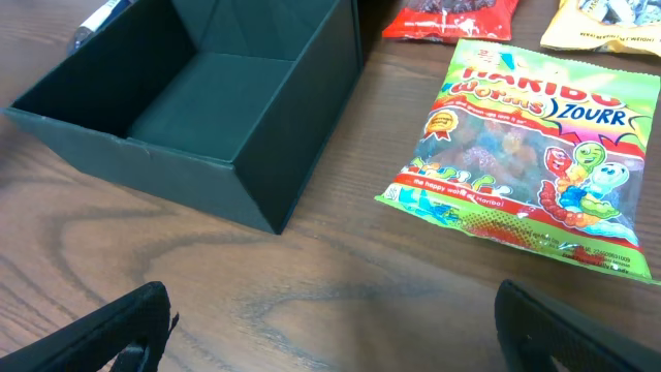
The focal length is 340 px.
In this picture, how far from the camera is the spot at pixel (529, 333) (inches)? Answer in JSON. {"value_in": 3.1}
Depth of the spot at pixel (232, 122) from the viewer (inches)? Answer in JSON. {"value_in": 11.9}
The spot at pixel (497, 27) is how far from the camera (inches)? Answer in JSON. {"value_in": 11.6}
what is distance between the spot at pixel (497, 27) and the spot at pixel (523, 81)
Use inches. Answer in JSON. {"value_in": 3.0}
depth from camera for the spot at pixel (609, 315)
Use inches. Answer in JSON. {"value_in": 6.8}
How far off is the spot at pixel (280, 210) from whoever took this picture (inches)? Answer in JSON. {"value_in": 8.7}
